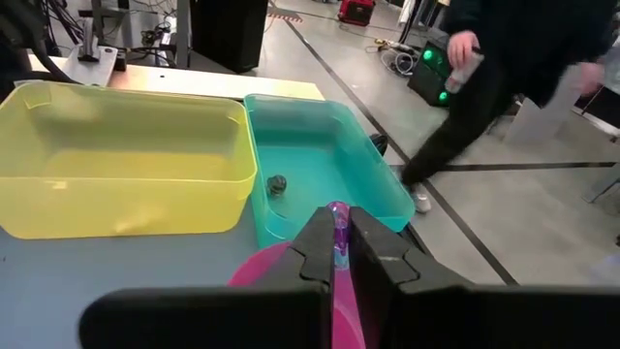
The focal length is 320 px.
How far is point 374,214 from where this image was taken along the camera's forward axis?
1.035 feet

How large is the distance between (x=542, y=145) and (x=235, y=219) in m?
3.470

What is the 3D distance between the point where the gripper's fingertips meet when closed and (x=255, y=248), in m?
0.176

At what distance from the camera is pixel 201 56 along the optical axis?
2516mm

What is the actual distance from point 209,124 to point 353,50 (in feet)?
12.544

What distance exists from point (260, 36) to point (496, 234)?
2140 mm

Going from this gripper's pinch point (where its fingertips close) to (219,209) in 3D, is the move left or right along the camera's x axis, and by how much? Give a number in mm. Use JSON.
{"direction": "left", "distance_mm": 82}

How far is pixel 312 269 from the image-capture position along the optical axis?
0.212ft

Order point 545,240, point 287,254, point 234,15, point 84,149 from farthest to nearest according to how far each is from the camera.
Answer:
point 234,15 → point 545,240 → point 84,149 → point 287,254

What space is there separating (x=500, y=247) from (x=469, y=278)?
356mm

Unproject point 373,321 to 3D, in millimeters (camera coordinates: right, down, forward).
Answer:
(16, 36, 75)

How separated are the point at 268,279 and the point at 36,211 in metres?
0.232

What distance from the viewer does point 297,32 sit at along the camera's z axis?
382.5 centimetres

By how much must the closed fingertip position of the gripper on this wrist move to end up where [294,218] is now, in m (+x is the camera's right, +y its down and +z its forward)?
(-0.025, 0.026, 0.201)

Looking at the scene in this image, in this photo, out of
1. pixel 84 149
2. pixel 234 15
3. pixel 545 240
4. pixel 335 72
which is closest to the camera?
pixel 84 149

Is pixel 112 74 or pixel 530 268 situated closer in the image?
pixel 112 74

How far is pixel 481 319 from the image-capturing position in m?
0.035

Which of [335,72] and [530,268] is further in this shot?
[335,72]

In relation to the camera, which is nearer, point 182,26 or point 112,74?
point 112,74

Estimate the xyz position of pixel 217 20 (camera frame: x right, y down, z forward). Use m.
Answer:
(-0.667, -1.116, 2.299)

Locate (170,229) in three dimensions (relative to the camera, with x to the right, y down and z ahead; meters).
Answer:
(-0.112, 0.046, 0.257)

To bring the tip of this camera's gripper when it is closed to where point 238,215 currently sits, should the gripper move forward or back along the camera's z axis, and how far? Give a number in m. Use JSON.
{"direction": "forward", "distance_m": 0.162}

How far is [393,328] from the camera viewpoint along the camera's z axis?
6.2 centimetres

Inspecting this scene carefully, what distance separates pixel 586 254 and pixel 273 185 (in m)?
2.167

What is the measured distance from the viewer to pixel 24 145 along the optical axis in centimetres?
25.5

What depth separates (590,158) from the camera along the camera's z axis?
2926mm

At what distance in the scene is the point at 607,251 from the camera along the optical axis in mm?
1806
